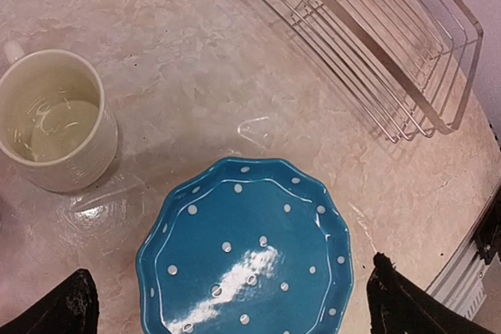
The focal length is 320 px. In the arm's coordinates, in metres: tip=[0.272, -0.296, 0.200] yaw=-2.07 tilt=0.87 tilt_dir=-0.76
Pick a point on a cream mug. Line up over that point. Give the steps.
Cream mug: at (52, 124)
Where the gripper would land: (176, 266)
Error right in the image ≈ -0.116 m
Error up in the image ≈ 0.119 m
Image right, in the arm's axes = (cos(yaw), sin(yaw)) = (cos(-2.07), sin(-2.07)) = (-0.479, -0.878)
Image up, in the arm's axes = (-sin(yaw), cos(yaw)) = (0.878, -0.479)
Move = error right × image right + error up × image up = -0.116 × (-0.479, -0.878) + 0.119 × (0.878, -0.479) = (0.160, 0.045) m
Goal = tip + move = (0.272, -0.296) + (0.160, 0.045) = (0.432, -0.251) m
Distance to move = √(0.160² + 0.045²) = 0.166 m
Lined up before moving (within 0.02 m)? 0.166 ≥ 0.02, so no
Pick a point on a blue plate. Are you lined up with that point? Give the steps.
Blue plate: at (243, 259)
Where the gripper would land: (176, 266)
Error right in the image ≈ 0.055 m
Error up in the image ≈ 0.004 m
Image right, in the arm's axes = (cos(yaw), sin(yaw)) = (cos(-2.07), sin(-2.07)) = (-0.479, -0.878)
Image up, in the arm's axes = (-sin(yaw), cos(yaw)) = (0.878, -0.479)
Move = error right × image right + error up × image up = 0.055 × (-0.479, -0.878) + 0.004 × (0.878, -0.479) = (-0.023, -0.050) m
Goal = tip + move = (0.272, -0.296) + (-0.023, -0.050) = (0.249, -0.346) m
Distance to move = √((-0.023)² + (-0.050)²) = 0.055 m
Lined up (within 0.02 m)? 0.055 ≥ 0.02, so no
